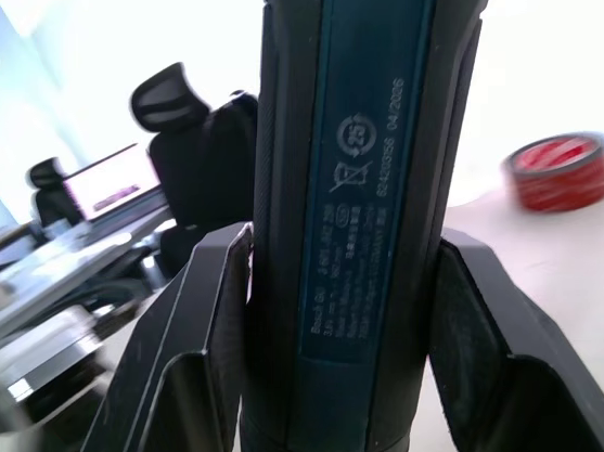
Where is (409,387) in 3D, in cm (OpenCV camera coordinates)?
(2.1, 3.1, 8.2)

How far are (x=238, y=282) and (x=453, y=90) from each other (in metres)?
0.047

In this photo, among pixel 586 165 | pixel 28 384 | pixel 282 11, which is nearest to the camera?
pixel 282 11

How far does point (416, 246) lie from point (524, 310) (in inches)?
0.71

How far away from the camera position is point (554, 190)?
409 millimetres

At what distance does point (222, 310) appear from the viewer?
0.064 meters

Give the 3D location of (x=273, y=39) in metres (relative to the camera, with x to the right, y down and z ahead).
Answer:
(-0.004, -0.029, 0.065)

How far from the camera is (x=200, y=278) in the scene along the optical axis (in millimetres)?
67

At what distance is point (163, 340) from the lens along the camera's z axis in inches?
2.32

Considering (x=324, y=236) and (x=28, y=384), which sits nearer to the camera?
(x=324, y=236)

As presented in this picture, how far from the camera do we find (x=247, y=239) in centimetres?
8.3

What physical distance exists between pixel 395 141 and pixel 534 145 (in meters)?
0.491

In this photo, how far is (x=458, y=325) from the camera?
6.8 cm

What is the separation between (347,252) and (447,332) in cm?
2.2

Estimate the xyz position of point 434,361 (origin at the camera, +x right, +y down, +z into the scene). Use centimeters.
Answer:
(2.4, 2.5, 7.8)

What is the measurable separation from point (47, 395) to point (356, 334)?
194mm

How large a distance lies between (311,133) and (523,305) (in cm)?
4.0

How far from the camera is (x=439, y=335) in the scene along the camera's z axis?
7.5cm

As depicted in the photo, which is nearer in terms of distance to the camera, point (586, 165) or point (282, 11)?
point (282, 11)

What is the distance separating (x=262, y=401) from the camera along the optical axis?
84 millimetres

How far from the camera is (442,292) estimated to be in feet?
0.241

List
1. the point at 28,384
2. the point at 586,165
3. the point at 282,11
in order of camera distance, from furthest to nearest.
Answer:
the point at 586,165 > the point at 28,384 > the point at 282,11
